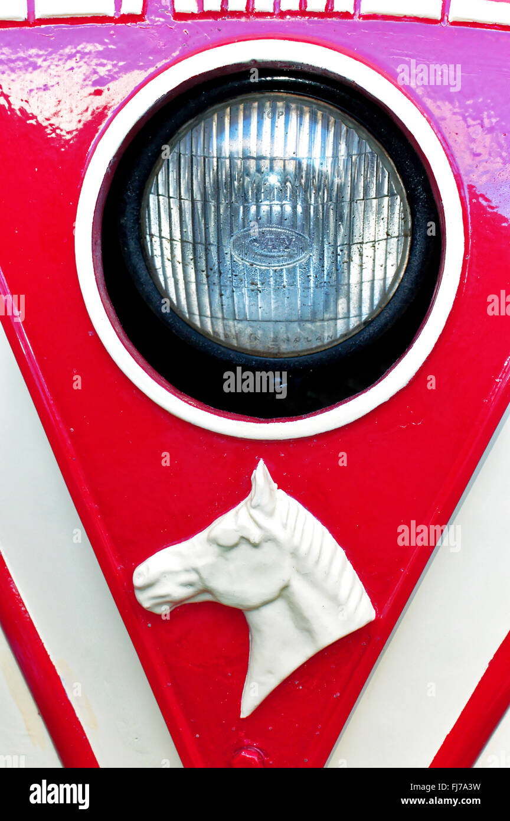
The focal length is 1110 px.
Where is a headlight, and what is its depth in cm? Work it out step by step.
Position in the image: (271, 239)
Opposite edges: (187, 86), (356, 391)
Size in the image = √((356 − 187)² + (391 − 86)²) = 349 px
Actual size ≈ 22.0 cm
Depth = focal length × actual size ÷ size in the image = 1110 × 22.0 ÷ 349 = 70.0 cm
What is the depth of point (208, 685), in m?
0.74
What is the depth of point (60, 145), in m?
0.70
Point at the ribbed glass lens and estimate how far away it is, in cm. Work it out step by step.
Position in the image: (275, 225)
Opposite edges: (154, 173), (400, 279)
Size in the image = √((400 − 154)² + (279 − 173)²) = 268 px
Actual size ≈ 16.8 cm
Depth = focal length × actual size ÷ size in the image = 1110 × 16.8 ÷ 268 = 69.6 cm
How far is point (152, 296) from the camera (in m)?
0.72
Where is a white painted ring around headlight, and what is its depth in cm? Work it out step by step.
Position in the image: (301, 62)
Opposite edges: (248, 42), (301, 437)
Size in the image = √((301 − 248)² + (437 − 42)²) = 399 px
Actual size ≈ 24.8 cm
Depth = focal length × actual size ÷ size in the image = 1110 × 24.8 ÷ 399 = 69.0 cm
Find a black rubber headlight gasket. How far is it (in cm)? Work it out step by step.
Position in the image: (217, 359)
Opposite edges: (104, 214), (424, 318)
Size in the image = √((424 − 104)² + (318 − 214)²) = 336 px
Actual size ≈ 21.7 cm
Depth = focal length × actual size ÷ size in the image = 1110 × 21.7 ÷ 336 = 71.7 cm
